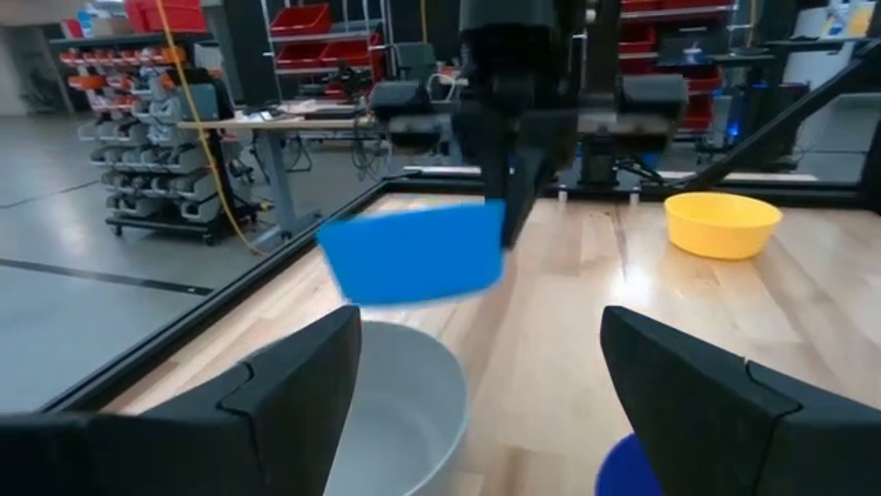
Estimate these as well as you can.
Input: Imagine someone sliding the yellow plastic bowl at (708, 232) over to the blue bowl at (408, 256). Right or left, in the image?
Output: left
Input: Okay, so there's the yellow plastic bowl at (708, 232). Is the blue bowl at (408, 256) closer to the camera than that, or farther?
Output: closer
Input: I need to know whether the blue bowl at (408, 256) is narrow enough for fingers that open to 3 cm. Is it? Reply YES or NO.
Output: NO
